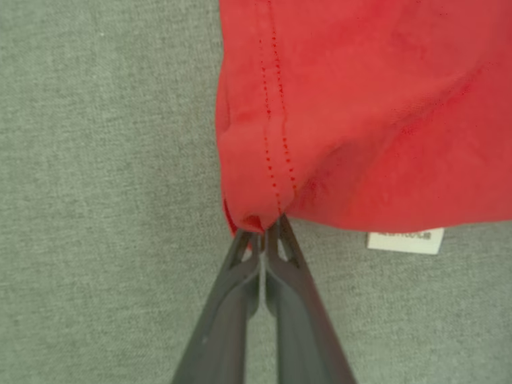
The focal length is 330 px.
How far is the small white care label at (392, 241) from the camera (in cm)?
11.3
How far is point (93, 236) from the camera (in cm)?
11.3
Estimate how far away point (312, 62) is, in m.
0.11
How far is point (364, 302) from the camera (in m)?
0.11
